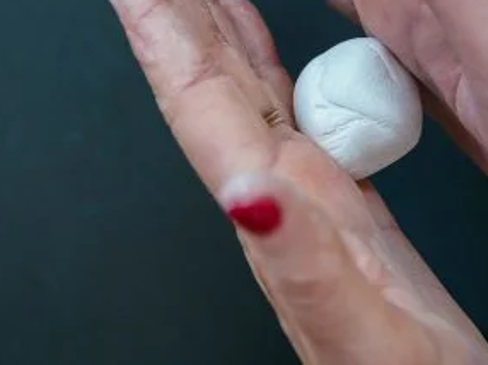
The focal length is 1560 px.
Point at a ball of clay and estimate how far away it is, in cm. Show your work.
Position in the image: (359, 106)
Edge pixels: (325, 52), (393, 161)
Size in the image = sqrt((393 - 325)^2 + (161 - 52)^2) = 128 px
Actual size: about 3.3 cm
Distance = focal length * actual size / size in the image = 1560 * 3.3 / 128 = 40.2 cm
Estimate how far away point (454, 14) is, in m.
0.350
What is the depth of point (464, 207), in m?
0.463
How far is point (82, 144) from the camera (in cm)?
46.8
